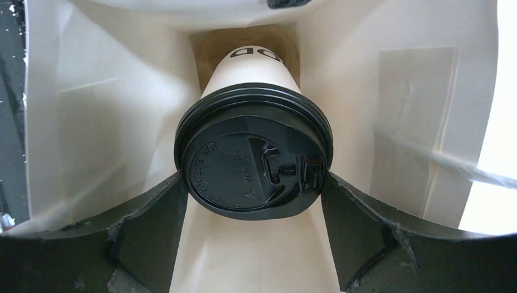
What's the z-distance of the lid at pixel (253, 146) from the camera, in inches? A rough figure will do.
5
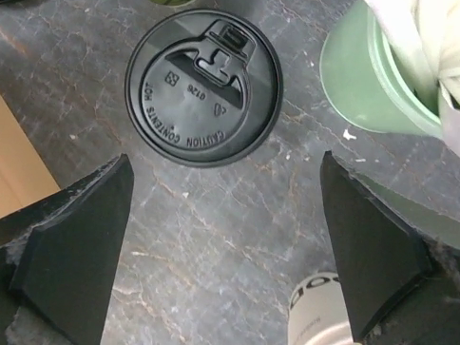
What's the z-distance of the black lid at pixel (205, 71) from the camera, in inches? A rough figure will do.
9
